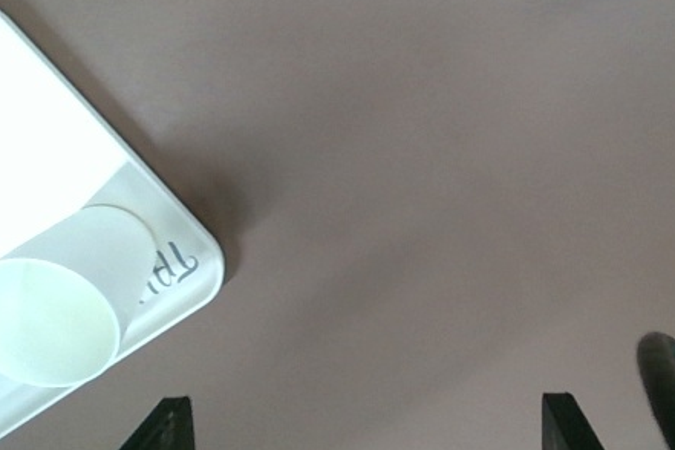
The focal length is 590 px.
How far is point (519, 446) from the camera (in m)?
0.43
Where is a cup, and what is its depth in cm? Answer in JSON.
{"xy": [46, 314], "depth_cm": 32.9}
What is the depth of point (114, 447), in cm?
42.1
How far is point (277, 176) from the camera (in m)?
0.35
